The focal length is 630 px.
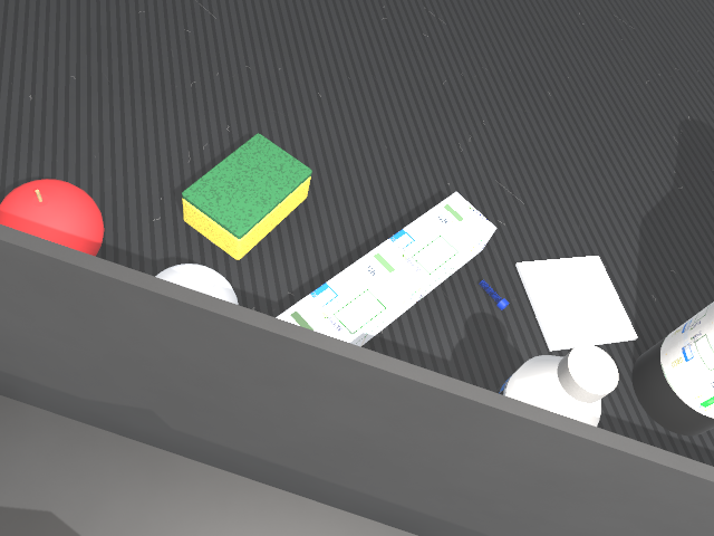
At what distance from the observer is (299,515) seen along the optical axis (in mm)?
412

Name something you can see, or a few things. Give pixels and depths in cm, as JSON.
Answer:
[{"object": "box", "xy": [394, 274], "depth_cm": 48.8}, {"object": "sponge", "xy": [245, 195], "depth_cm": 49.9}, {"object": "tile", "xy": [575, 303], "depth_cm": 54.8}]

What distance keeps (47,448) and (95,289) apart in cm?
21.0

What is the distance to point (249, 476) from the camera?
41.3 centimetres

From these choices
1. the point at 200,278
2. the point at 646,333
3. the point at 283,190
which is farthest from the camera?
the point at 646,333

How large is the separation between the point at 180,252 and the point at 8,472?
0.194 meters

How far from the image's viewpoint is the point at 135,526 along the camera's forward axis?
390 millimetres

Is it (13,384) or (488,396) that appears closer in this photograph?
(488,396)

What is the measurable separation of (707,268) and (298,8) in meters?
0.503

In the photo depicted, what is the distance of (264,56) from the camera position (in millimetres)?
644

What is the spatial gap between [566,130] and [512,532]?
1.492 feet

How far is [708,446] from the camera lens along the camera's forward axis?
0.502 metres

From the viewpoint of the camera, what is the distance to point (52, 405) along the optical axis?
15.85 inches

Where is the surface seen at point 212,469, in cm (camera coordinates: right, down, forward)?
(-9.6, 13.3, 41.7)

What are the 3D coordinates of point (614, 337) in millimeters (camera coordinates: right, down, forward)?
(219, 59, 536)

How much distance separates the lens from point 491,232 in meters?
0.533

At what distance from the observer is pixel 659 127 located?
0.708 meters
